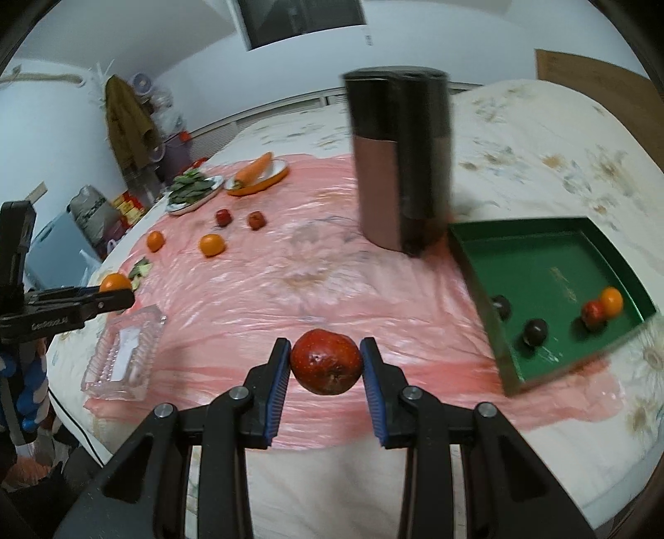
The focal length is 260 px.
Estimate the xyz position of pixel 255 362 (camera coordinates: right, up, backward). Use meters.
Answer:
(-0.067, -0.081, -0.231)

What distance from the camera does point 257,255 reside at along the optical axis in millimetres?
370

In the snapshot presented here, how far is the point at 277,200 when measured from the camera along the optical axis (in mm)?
490

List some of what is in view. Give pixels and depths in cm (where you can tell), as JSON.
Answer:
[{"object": "red fruit", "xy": [324, 361], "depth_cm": 10.0}, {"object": "orange", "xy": [612, 300]}, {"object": "green tray", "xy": [544, 265], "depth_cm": 24.8}, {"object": "clear glass dish", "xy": [125, 353]}]

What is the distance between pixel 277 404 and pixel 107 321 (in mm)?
484

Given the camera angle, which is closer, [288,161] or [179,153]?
[288,161]

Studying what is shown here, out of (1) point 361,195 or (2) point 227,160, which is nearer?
(1) point 361,195

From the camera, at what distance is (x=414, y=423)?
6.6 cm

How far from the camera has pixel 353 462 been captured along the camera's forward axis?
0.153 meters

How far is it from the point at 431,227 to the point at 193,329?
330 mm

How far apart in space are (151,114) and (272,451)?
8.244 ft

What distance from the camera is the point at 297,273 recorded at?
12.69 inches

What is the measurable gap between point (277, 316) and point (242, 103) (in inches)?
85.25

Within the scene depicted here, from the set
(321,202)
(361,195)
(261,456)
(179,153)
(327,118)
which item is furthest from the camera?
(179,153)

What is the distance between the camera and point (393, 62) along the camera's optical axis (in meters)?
1.346

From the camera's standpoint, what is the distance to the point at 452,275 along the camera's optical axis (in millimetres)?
265

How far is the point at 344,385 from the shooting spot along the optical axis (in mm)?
102

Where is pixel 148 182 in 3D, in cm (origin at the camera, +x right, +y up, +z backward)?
(-145.9, 79.2, -164.4)
